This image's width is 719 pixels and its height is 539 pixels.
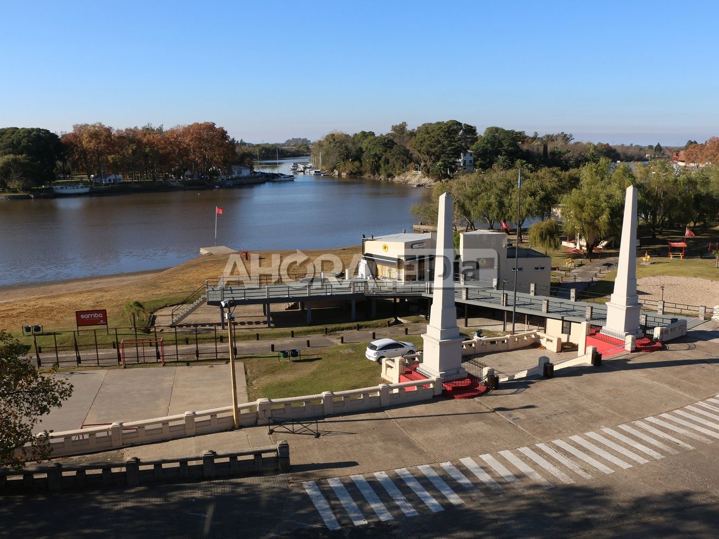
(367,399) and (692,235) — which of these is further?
(692,235)

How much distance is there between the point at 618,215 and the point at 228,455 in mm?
54632

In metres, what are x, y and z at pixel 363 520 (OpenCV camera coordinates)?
(0.08, 5.96, 13.47)

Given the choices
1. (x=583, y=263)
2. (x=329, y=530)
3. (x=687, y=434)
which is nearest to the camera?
(x=329, y=530)

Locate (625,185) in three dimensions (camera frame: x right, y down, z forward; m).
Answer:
(29.82, -9.42, 63.56)

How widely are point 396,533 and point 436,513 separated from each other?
1.25 metres

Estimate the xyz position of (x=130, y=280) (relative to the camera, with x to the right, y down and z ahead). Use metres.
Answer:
(-24.62, 1.22, 60.89)

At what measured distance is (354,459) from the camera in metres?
16.5

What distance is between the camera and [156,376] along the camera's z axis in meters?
28.9

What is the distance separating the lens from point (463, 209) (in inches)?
2846

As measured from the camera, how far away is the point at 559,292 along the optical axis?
43.1 metres

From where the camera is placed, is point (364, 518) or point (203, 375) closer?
point (364, 518)

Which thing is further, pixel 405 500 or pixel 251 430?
pixel 251 430

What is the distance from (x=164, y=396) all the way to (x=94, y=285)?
38.8 meters

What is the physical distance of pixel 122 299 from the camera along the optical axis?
4862 cm

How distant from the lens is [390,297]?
132 feet

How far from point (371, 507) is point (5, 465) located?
28.9ft

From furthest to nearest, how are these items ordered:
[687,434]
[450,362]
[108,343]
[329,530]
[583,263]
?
[583,263]
[108,343]
[450,362]
[687,434]
[329,530]

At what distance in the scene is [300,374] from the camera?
2913 centimetres

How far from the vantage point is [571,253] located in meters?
62.9

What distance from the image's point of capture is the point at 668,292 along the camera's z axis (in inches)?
1658

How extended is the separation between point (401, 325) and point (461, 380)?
54.7 feet

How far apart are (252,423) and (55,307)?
3458 centimetres
